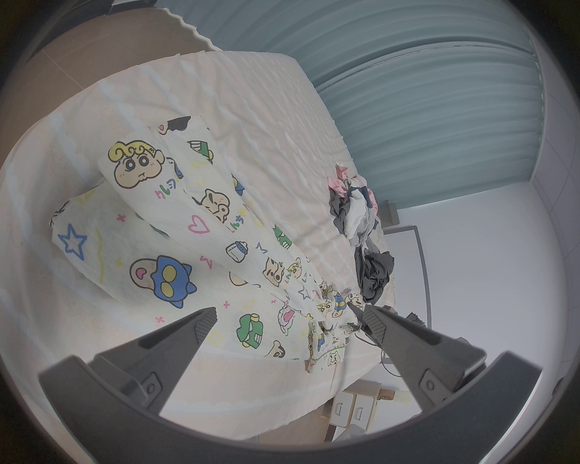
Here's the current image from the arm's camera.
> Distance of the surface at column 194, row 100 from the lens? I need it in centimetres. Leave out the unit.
17.5
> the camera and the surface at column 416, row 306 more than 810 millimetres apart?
Yes
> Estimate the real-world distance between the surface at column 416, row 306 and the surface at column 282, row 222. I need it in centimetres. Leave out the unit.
163.4
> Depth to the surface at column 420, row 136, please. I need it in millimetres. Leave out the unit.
999
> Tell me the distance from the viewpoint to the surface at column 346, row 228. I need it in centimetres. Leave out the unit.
54.2
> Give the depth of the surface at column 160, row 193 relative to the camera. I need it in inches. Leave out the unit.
4.5
